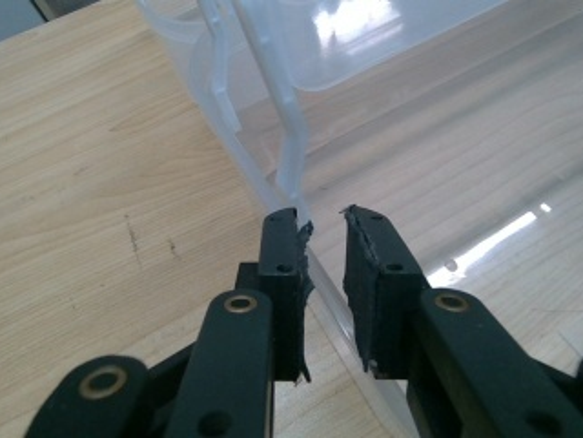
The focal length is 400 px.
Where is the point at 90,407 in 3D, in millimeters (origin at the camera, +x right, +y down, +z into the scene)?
(-27, 25, 52)

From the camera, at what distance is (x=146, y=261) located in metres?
0.23

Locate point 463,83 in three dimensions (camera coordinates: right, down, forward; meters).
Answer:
(0.118, -0.093, 0.272)

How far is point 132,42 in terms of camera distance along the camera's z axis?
33.9 centimetres

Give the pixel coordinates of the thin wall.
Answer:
(283,172)

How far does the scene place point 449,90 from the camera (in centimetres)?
27.0

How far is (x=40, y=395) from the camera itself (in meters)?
0.20

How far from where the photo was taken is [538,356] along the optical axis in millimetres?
181

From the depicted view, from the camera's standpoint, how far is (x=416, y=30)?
305 millimetres

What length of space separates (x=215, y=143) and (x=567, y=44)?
25.7 cm

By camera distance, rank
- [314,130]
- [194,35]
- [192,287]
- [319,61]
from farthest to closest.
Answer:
[194,35] → [319,61] → [314,130] → [192,287]

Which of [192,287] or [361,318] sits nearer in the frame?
[361,318]

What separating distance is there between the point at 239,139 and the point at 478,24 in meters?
0.20

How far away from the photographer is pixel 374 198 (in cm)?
23.2

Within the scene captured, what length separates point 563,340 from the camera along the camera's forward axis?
0.18 metres

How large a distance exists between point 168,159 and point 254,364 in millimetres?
232

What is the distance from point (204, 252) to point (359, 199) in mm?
95

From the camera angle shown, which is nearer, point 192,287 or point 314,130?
point 192,287
